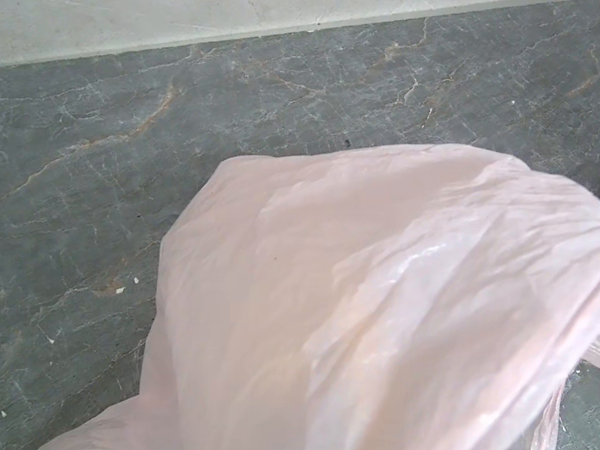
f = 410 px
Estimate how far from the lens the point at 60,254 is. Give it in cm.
Around 37.6 cm

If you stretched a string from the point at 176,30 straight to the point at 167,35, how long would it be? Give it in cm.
Around 1.2 cm

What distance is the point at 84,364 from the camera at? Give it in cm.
Around 33.1 cm

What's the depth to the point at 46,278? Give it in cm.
Around 36.5 cm

